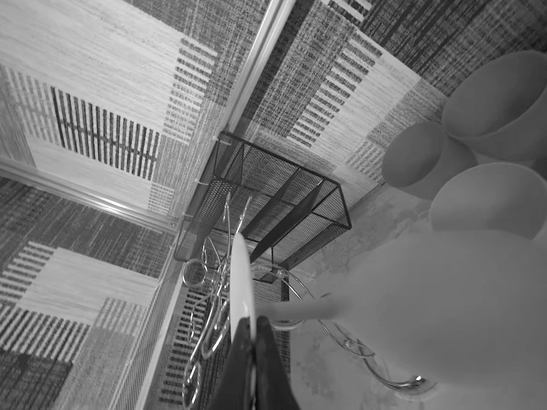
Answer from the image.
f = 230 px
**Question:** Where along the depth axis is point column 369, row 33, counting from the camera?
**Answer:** approx. 0.385 m

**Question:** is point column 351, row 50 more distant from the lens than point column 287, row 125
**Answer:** no

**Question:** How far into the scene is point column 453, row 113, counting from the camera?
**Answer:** approx. 0.285 m

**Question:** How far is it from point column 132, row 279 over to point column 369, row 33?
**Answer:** approx. 0.731 m

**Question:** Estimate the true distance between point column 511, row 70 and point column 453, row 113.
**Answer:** approx. 0.052 m

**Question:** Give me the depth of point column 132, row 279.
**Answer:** approx. 0.597 m

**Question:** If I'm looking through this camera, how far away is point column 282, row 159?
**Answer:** approx. 0.496 m

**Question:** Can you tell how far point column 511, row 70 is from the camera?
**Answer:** approx. 0.254 m

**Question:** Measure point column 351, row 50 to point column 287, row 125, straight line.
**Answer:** approx. 0.165 m

